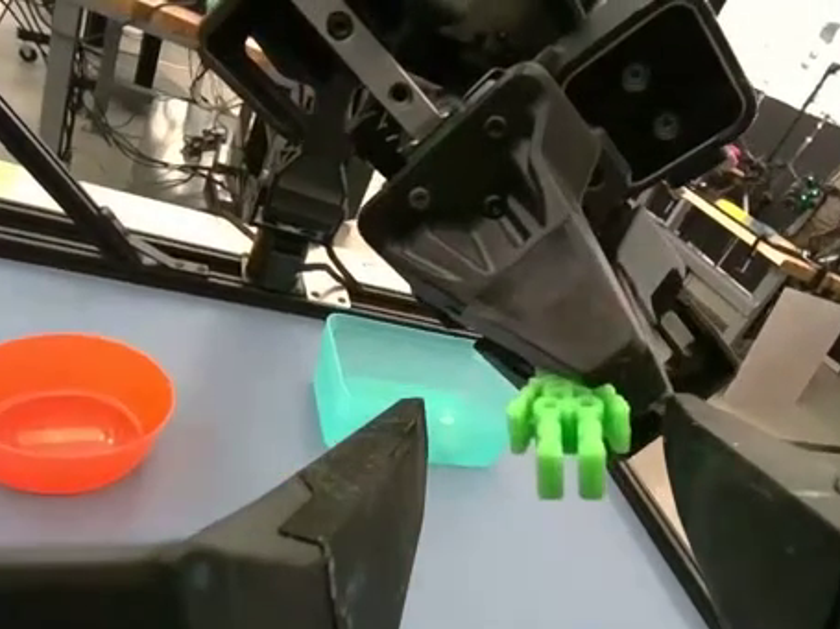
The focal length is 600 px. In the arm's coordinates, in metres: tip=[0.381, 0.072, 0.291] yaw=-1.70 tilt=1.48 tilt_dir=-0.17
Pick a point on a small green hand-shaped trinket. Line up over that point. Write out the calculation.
Small green hand-shaped trinket: pixel (567, 419)
Where the gripper would land: (540, 432)
Error right in the picture ≈ 0.005 m
Error up in the picture ≈ 0.003 m
Picture right, in the arm's axes = (cos(yaw), sin(yaw)) = (cos(-1.70), sin(-1.70)) = (-0.129, -0.992)
Picture up, in the arm's axes = (-sin(yaw), cos(yaw)) = (0.992, -0.129)
Move = error right · picture right + error up · picture up = 0.005 · (-0.129, -0.992) + 0.003 · (0.992, -0.129) = (0.002, -0.005) m
New position = tip + move = (0.381, 0.072) + (0.002, -0.005) = (0.383, 0.067) m
Length of the move = √(0.002² + (-0.005)²) = 0.005 m
Already lined up (within 0.02 m)? 0.005 < 0.02, so yes
